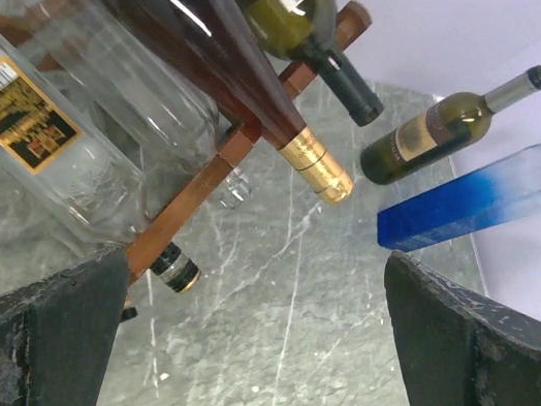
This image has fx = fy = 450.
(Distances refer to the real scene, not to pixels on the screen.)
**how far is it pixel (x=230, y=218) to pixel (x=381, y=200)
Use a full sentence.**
In the real scene, pixel (x=230, y=218) and pixel (x=381, y=200) are separated by 11.0 inches, point to point.

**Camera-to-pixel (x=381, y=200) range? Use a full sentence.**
The distance from the camera to pixel (x=381, y=200) is 28.9 inches.

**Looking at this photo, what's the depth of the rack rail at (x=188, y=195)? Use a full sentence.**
Relative to the camera, the rack rail at (x=188, y=195) sits at a depth of 11.5 inches.

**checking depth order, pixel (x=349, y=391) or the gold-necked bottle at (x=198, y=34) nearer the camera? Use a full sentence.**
Looking at pixel (x=349, y=391) and the gold-necked bottle at (x=198, y=34), the camera sits closer to the gold-necked bottle at (x=198, y=34).

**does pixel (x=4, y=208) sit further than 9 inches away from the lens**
yes

